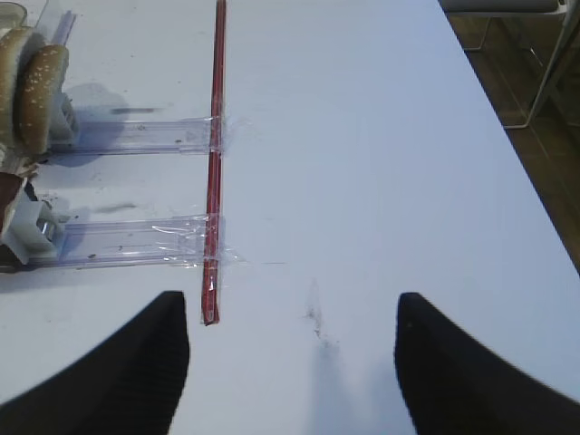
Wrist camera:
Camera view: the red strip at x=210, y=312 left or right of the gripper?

left

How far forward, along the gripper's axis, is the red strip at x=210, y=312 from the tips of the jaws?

around 15.2 cm

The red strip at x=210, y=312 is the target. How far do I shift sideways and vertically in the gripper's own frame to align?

5.4 cm left; 10.3 cm down

